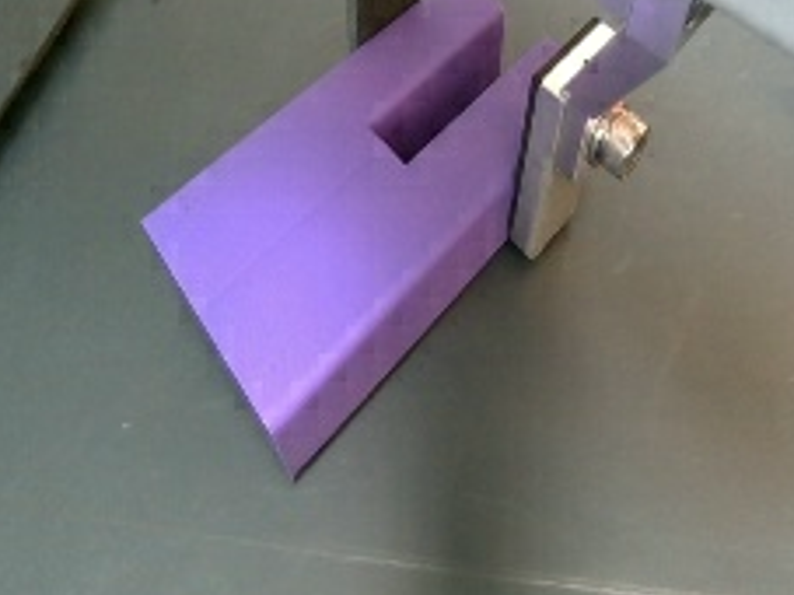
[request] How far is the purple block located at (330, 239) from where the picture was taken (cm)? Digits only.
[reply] 12.7
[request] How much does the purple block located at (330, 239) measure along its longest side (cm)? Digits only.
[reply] 10.9
